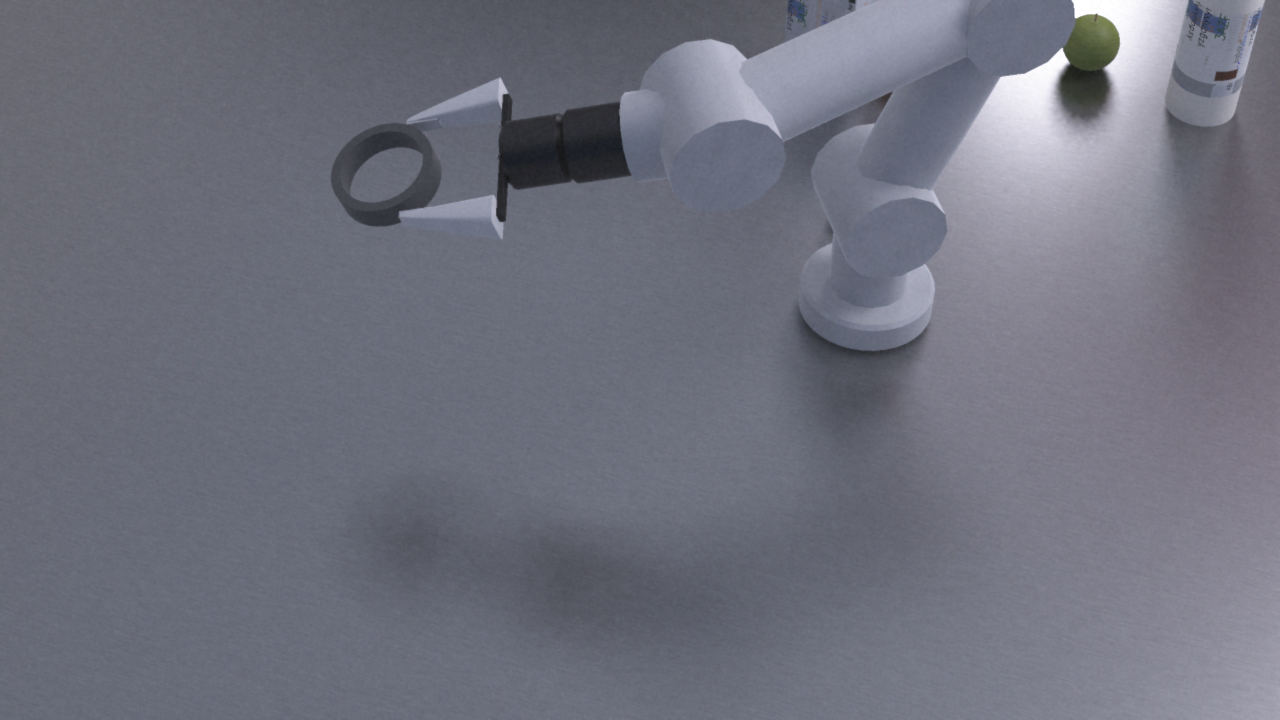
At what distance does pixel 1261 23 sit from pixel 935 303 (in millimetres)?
624

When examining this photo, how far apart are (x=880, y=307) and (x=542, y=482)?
38.0 cm

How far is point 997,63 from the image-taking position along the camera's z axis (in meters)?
2.00

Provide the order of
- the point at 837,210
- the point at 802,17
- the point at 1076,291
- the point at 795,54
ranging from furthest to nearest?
the point at 802,17, the point at 1076,291, the point at 837,210, the point at 795,54

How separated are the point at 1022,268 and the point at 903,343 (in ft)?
0.57

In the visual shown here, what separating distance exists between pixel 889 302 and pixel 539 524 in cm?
41.9

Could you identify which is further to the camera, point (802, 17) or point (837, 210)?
point (802, 17)

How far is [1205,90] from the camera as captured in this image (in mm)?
2435

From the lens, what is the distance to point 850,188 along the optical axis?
212.1 cm

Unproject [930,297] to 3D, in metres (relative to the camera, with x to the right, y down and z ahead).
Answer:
(0.283, -0.061, 2.224)

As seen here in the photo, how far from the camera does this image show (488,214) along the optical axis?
6.326 ft

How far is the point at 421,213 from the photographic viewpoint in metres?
1.96

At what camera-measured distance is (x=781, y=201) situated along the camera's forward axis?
93.24 inches

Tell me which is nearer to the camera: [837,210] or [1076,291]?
[837,210]

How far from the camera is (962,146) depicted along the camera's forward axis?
7.994 feet

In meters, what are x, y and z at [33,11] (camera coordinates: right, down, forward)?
(-0.681, -0.391, 2.565)

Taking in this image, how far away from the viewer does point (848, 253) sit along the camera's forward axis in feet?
6.97

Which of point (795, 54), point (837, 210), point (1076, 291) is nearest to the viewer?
point (795, 54)

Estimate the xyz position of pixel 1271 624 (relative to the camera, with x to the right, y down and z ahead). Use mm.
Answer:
(551, 231, 1994)

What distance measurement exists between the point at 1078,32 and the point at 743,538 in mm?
786

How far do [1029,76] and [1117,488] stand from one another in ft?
1.98

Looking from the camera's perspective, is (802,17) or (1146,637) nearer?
(1146,637)

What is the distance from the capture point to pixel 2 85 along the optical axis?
247.2 centimetres
